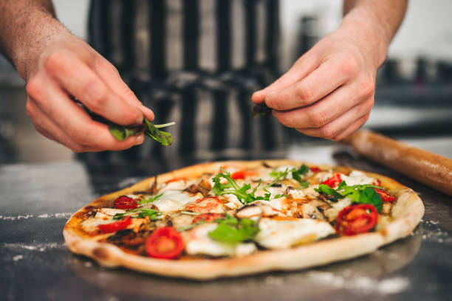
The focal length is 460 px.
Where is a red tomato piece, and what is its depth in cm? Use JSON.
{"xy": [356, 219], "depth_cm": 38.0}
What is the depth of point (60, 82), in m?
0.367
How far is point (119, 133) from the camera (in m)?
0.387
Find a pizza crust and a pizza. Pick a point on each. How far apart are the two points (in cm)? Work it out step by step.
Pizza crust: at (255, 260), depth ≈ 32.9 cm
Pizza: at (244, 219), depth ≈ 37.2 cm
Offset in the image plane ≈ 2.4 cm
Depth offset = 37.2 − 32.9 = 4.3 cm
Distance = √(offset in the image plane² + depth offset²) = √(2.4² + 4.3²) = 4.9 cm
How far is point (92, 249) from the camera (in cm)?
35.9
